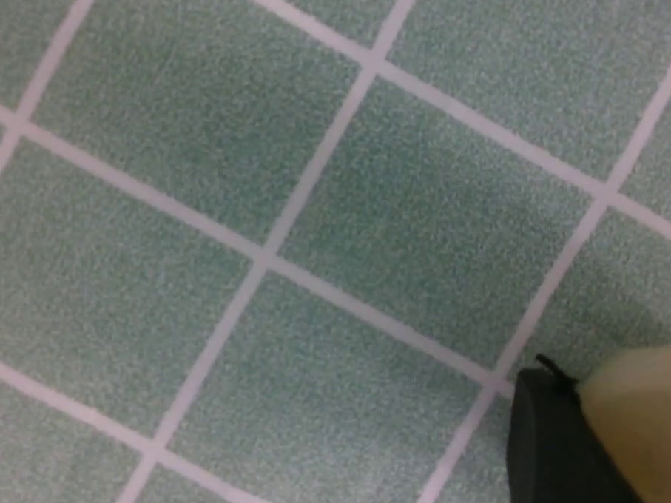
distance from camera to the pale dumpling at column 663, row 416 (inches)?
About 4.4 inches.
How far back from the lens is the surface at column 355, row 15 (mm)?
It's about 120 millimeters away.
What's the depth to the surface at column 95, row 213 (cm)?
The depth is 12.2 centimeters.
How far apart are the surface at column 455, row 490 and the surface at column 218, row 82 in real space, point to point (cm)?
Roughly 8.7 centimeters.
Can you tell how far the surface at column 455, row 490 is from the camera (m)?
0.125 meters, roughly.
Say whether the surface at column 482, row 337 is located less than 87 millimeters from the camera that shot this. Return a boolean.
False
